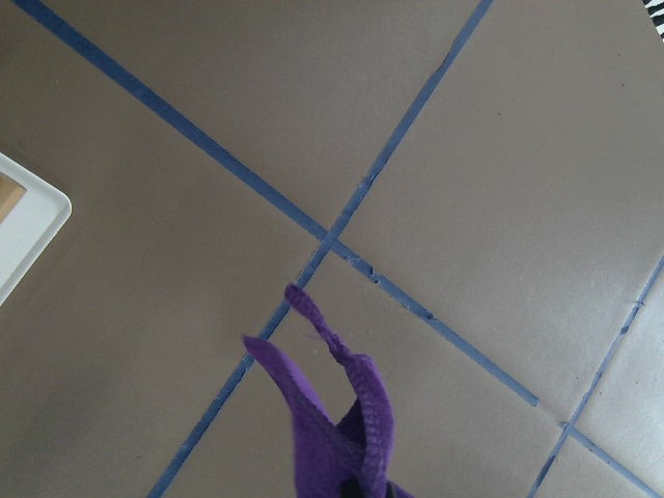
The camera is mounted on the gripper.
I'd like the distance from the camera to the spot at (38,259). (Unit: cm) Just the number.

29

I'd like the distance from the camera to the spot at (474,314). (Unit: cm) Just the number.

46

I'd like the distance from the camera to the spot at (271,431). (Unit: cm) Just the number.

38

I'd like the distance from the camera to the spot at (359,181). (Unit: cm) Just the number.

38

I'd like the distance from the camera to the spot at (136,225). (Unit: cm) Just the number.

31

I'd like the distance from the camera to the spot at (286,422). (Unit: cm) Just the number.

39

